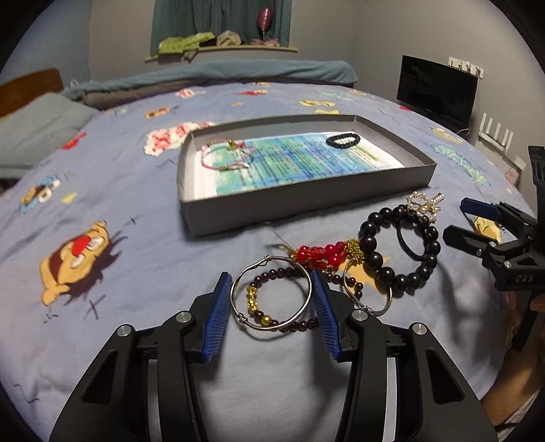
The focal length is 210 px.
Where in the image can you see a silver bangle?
[271,294]

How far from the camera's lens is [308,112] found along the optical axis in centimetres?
45.7

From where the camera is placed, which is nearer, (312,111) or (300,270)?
(300,270)

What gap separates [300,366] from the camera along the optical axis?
0.096 metres

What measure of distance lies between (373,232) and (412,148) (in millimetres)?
184

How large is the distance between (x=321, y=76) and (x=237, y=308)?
4.365ft

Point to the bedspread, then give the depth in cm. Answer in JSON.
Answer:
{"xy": [136, 258], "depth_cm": 13.9}

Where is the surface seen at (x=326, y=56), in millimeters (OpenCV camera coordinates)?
(634, -1999, 1836)

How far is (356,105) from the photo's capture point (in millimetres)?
588

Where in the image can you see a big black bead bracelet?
(385,251)

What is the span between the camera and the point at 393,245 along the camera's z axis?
0.522 ft

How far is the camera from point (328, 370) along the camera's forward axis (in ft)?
0.307

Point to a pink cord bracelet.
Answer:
(223, 156)

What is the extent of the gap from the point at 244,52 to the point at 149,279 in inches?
94.44

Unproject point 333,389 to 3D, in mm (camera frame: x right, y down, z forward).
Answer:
(33, 90, 85)

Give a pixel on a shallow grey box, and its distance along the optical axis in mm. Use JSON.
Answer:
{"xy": [299, 210], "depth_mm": 176}

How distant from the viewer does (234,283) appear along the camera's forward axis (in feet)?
0.414

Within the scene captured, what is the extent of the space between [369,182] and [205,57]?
2.288m

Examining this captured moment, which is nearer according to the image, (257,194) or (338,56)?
(257,194)

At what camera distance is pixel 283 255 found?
149mm

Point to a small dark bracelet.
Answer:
(342, 140)

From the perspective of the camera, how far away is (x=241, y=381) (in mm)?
87
